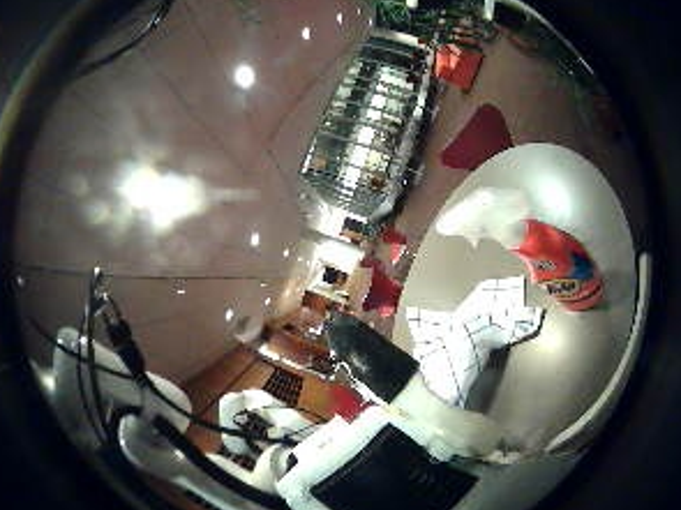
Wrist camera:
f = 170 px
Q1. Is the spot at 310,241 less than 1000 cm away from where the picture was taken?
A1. Yep

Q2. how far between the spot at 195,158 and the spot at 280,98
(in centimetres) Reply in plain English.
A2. From the spot at 195,158 to the spot at 280,98 it is 202 cm.

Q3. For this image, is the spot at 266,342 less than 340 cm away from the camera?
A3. Nope

